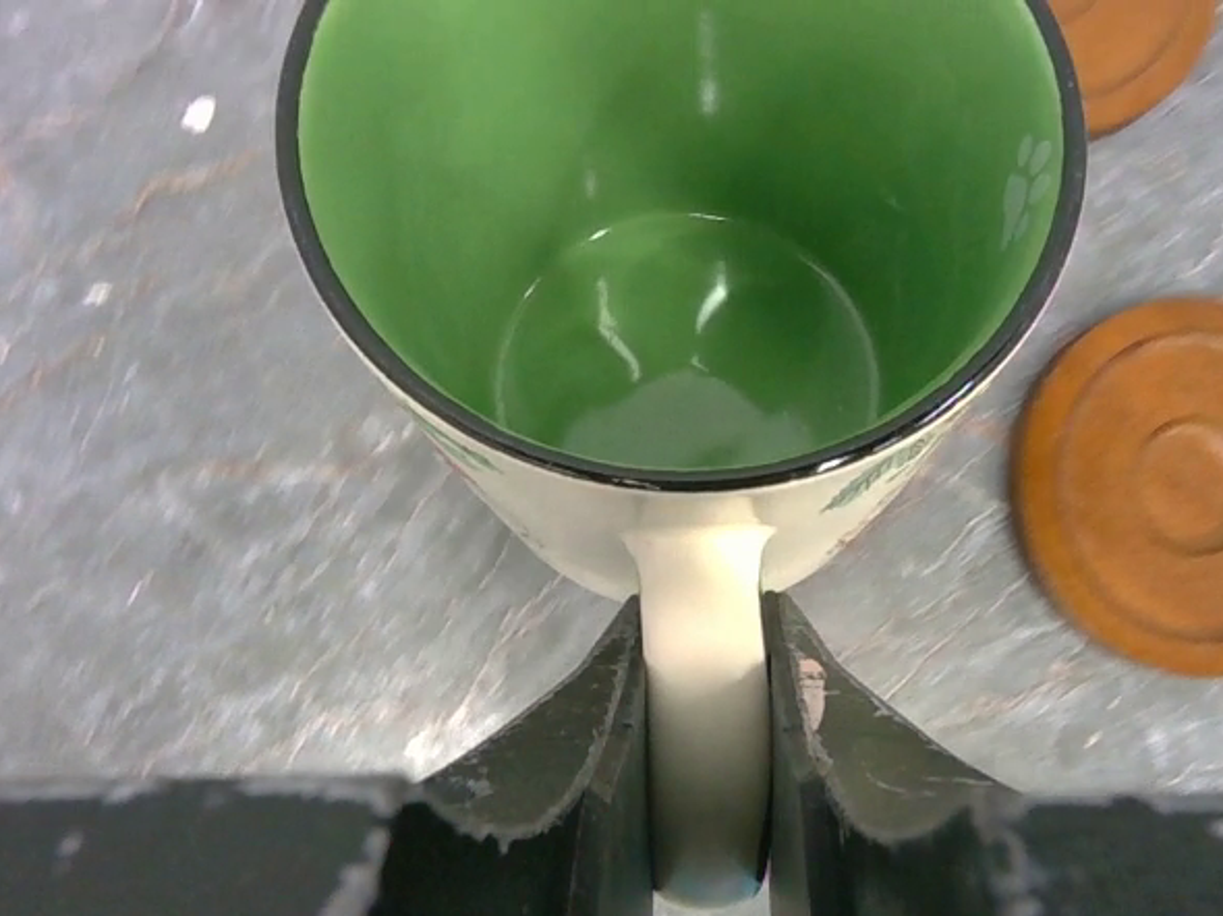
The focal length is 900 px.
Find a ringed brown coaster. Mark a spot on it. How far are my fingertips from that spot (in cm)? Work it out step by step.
Where the fingertips would meet: at (710, 612), depth: about 14.9 cm
Ringed brown coaster: at (1188, 456), depth: about 25.9 cm
Ahead = object depth - fingertip depth = 25.9 - 14.9 = 11.0 cm
Right of the fingertips: about 13.8 cm
Down from the fingertips: about -3.1 cm
Distance = sqrt(ahead^2 + right^2 + down^2) = sqrt(11.0^2 + 13.8^2 + (-3.1)^2) = 17.9 cm
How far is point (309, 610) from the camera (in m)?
0.23
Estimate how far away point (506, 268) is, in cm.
17.4
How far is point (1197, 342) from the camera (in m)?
0.26
